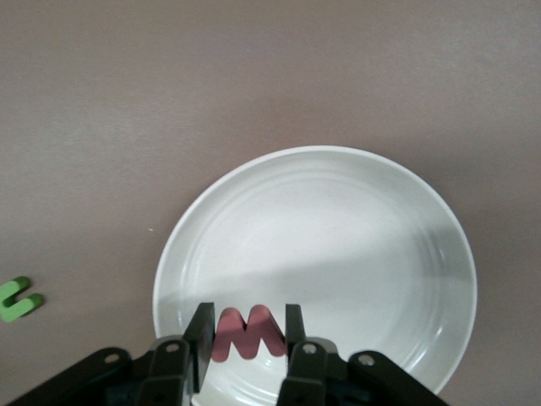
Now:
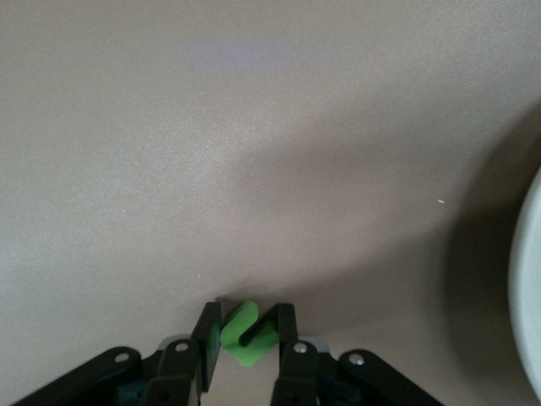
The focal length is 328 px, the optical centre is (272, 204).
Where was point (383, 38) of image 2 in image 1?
[125, 116]
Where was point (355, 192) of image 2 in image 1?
[95, 213]
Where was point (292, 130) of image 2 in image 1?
[57, 163]
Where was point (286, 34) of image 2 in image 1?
[60, 97]
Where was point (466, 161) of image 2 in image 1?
[167, 207]
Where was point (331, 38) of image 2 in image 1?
[91, 108]
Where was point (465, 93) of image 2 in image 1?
[171, 164]
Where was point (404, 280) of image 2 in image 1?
[121, 277]
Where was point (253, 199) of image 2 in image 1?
[24, 204]
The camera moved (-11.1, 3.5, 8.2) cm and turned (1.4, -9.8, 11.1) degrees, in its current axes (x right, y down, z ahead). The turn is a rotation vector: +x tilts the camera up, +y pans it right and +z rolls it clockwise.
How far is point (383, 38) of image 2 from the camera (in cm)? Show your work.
Match in image 1: (125, 116)
Lens distortion: small
With the camera's turn undone = (125, 116) rotated by (-1.4, 9.8, -11.1) degrees = (176, 152)
Parallax in x = 176 - 383 = -207 px
Pixels from centre = 176 - 272 = -96 px
Depth = (focal length · move right - pixels from centre · move ahead) / parallax = (328 · (-11.1) - (-96) · 8.2) / (-207) = (-3640.8 - (-787.2)) / (-207) = -2853.6 / (-207) = 13.8 cm
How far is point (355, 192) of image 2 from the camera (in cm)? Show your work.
Match in image 1: (95, 213)
Lens distortion: small
With the camera's turn undone = (95, 213) rotated by (-1.4, 9.8, -11.1) degrees = (167, 246)
Parallax in x = 167 - 355 = -188 px
Pixels from centre = 167 - 272 = -105 px
Depth = (focal length · move right - pixels from centre · move ahead) / parallax = (328 · (-11.1) - (-105) · 8.2) / (-188) = (-3640.8 - (-861)) / (-188) = -2779.8 / (-188) = 14.8 cm
